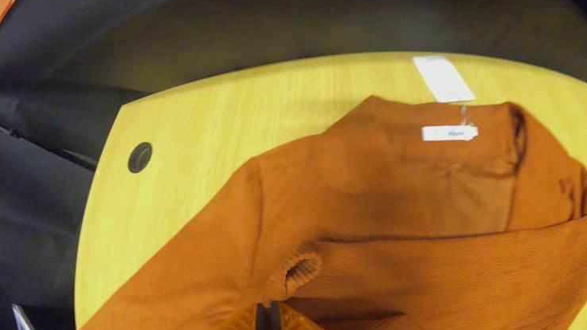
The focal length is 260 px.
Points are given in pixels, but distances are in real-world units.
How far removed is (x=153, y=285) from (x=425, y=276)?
0.969 feet

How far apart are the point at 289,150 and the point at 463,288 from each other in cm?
22.8

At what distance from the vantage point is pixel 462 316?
14.1 centimetres

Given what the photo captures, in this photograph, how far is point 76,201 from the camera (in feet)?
1.713

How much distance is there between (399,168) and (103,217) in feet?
1.391

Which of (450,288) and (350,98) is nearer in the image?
(450,288)

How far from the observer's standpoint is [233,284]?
22.1 centimetres

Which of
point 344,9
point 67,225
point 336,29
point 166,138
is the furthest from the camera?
point 67,225

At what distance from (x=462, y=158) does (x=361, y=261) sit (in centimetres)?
15.0

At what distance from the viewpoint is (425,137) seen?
23.1 cm

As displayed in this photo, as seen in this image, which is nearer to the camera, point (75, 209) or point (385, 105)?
point (385, 105)

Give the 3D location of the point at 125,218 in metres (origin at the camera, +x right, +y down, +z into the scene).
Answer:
(-0.240, 0.081, 0.303)

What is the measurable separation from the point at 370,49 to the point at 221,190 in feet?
0.889

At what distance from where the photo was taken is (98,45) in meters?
0.212

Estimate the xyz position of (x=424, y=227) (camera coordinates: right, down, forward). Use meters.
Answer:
(0.113, 0.057, 0.193)

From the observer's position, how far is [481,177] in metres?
0.196

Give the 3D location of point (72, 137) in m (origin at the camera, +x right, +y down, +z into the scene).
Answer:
(-0.517, -0.095, 0.436)

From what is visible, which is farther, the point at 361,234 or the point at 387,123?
the point at 387,123

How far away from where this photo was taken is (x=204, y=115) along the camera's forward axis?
1.116 feet

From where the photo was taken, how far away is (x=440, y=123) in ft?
0.759

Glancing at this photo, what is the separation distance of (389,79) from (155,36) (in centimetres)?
28.3

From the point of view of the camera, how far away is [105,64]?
0.261m

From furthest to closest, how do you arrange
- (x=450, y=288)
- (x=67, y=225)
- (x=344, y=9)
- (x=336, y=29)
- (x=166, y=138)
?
(x=67, y=225), (x=166, y=138), (x=336, y=29), (x=344, y=9), (x=450, y=288)
